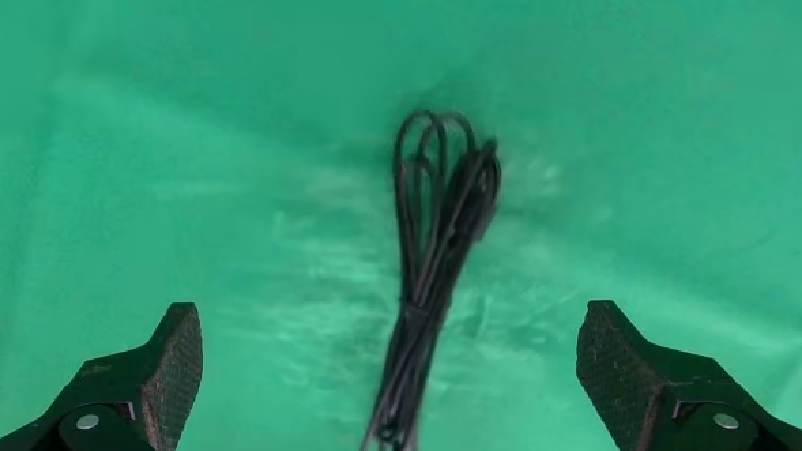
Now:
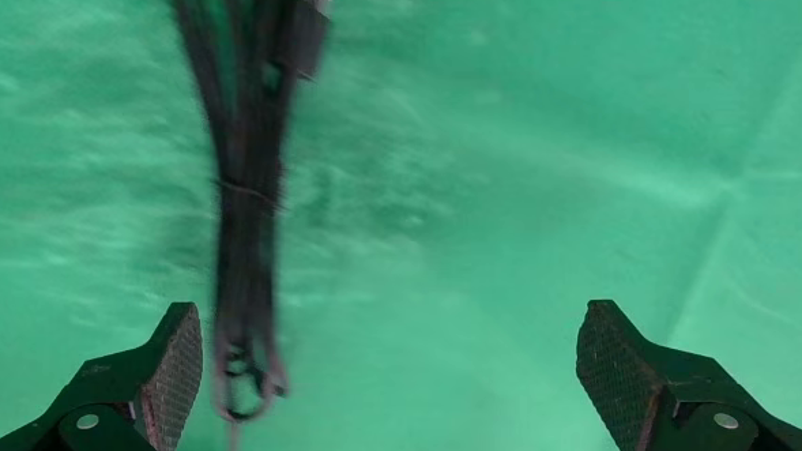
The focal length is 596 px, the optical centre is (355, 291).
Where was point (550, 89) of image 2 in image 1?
[656, 254]
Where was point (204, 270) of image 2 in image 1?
[381, 355]
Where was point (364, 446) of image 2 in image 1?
out of view
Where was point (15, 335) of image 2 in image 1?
[244, 385]
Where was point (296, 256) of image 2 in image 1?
[449, 355]
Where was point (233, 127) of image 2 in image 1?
[421, 260]
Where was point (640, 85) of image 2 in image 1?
[729, 257]
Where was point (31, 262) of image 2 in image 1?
[266, 336]
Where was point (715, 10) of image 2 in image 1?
[794, 207]
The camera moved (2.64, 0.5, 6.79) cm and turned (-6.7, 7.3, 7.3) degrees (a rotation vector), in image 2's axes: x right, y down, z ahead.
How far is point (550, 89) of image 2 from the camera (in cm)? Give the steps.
Same point in image 1: (656, 254)
Lens distortion: small
With the camera's turn undone = (656, 254) rotated by (6.7, -7.3, -7.3) degrees = (559, 155)
Disparity in y = 155 - 89 = 66 px
Pixels from centre = 155 - 291 = -136 px
Depth = (focal length * move down - pixels from centre * move ahead) / disparity = (596 * 0.5 - (-136) * 6.79) / 66 = (298 - (-923.44)) / 66 = 1221.44 / 66 = 18.5 cm
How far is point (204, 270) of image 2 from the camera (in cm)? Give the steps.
Same point in image 1: (381, 355)
Lens distortion: small
With the camera's turn undone = (381, 355) rotated by (6.7, -7.3, -7.3) degrees = (309, 286)
Disparity in x = 309 - 204 = 105 px
Pixels from centre = 309 - 355 = -46 px
Depth = (focal length * move right - pixels from centre * move ahead) / disparity = (596 * 2.64 - (-46) * 6.79) / 105 = (1573.44 - (-312.34)) / 105 = 1885.78 / 105 = 18.0 cm
